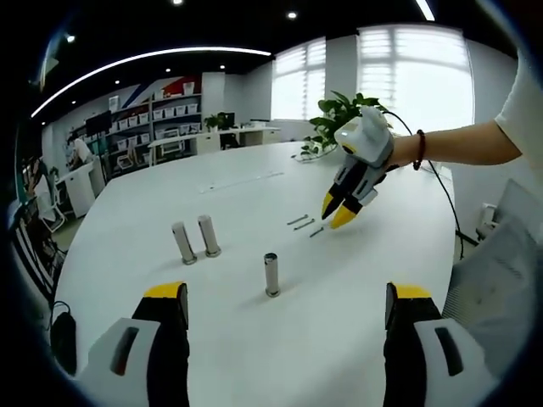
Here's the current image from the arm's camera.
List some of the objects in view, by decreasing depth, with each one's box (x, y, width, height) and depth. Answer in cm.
- white storage bin: [190, 123, 10, 10]; 423.3 cm
- white storage bin: [179, 124, 11, 12]; 406.0 cm
- white storage bin: [187, 103, 11, 11]; 394.2 cm
- white storage bin: [175, 105, 12, 11]; 377.6 cm
- white storage bin: [183, 82, 11, 13]; 361.6 cm
- white storage bin: [140, 133, 10, 10]; 347.3 cm
- white storage bin: [153, 109, 10, 11]; 341.1 cm
- green potted plant: [204, 114, 19, 17]; 291.2 cm
- white office desk: [148, 126, 133, 40]; 256.2 cm
- green potted plant: [301, 91, 86, 65]; 76.9 cm
- silver metal cylinder: [198, 215, 23, 43]; 25.3 cm
- silver metal cylinder: [171, 222, 26, 43]; 21.1 cm
- silver metal cylinder: [264, 253, 16, 45]; 19.6 cm
- white office desk: [56, 142, 399, 265]; 17.5 cm

